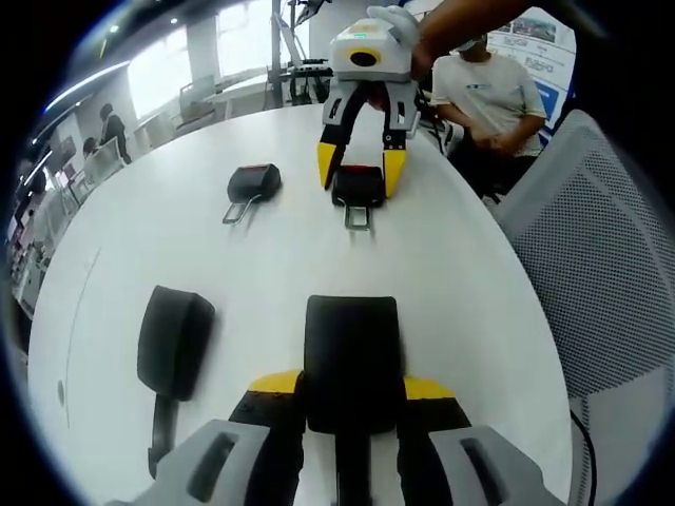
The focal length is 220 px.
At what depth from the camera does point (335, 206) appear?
206 millimetres

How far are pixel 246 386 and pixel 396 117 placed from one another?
0.840ft

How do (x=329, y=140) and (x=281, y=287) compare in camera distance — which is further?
(x=329, y=140)

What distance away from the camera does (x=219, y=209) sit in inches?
8.23

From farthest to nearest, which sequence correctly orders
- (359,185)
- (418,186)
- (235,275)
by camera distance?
1. (418,186)
2. (359,185)
3. (235,275)

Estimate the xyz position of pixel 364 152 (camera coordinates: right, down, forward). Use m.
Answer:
(0.024, -0.162, 0.275)

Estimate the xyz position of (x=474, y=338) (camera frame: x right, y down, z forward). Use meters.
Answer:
(0.089, 0.048, 0.134)

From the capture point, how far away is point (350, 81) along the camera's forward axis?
0.174 meters

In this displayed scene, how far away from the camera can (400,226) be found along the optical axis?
0.193m

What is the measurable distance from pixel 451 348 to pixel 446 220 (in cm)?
12.5

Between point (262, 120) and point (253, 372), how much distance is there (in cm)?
49.7

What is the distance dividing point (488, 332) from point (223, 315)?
194 millimetres

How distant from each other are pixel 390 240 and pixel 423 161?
16.6cm

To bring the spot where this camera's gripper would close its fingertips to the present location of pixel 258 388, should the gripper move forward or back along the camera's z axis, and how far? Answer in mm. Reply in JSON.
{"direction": "back", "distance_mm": 33}

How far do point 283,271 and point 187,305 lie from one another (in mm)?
76

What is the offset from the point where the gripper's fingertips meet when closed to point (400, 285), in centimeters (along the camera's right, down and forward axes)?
(3.5, -4.8, 4.3)

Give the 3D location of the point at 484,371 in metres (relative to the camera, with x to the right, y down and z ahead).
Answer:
(0.094, 0.069, 0.120)

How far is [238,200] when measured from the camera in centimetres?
20.4

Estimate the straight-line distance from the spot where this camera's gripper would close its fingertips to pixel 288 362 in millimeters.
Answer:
41

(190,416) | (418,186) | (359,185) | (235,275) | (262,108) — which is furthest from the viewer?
(262,108)

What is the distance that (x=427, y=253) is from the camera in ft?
0.575

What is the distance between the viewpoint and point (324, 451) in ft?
0.312

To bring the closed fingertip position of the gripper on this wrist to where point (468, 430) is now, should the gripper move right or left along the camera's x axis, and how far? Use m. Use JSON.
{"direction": "right", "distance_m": 0.037}

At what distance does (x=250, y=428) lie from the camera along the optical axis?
56 millimetres

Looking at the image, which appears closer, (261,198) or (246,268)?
(246,268)

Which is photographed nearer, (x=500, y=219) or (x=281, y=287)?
(x=281, y=287)

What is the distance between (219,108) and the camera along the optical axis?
1.436 m
